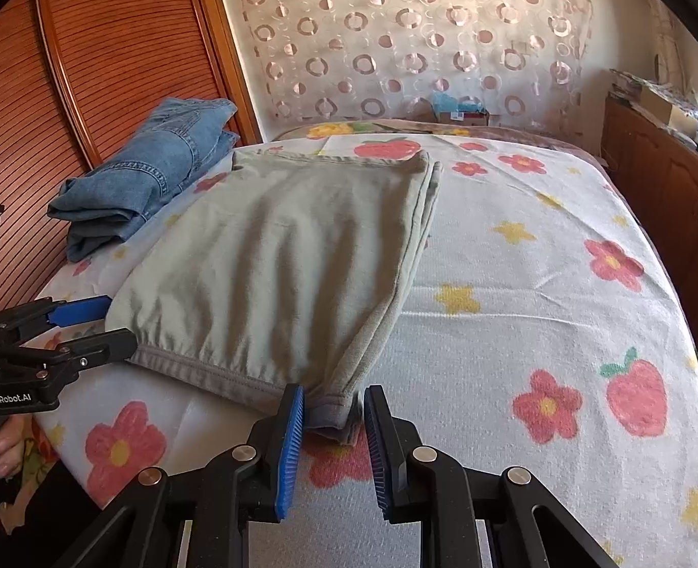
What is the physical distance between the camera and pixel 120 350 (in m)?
0.145

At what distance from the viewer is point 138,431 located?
0.126 m

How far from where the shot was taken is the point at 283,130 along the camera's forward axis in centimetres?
214.1

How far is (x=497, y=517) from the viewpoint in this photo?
5.7 centimetres

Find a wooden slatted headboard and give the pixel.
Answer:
(97, 69)

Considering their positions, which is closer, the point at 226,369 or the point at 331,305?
the point at 226,369

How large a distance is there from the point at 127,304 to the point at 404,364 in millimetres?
180

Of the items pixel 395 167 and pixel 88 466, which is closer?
pixel 88 466

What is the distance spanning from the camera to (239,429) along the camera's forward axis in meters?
0.128

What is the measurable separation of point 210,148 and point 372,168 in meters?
0.212

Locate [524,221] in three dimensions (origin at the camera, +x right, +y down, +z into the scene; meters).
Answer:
(0.157, -0.059, 0.247)

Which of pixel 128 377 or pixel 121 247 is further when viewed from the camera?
pixel 121 247

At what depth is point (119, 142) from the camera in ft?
2.332

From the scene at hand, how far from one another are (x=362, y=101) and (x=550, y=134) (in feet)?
4.130

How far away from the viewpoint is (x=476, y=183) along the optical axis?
11.90 inches

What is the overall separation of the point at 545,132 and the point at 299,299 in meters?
2.175

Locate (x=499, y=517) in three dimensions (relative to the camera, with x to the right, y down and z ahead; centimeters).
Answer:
(4.0, 5.8, 5.7)

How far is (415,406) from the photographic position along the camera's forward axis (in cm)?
14.3
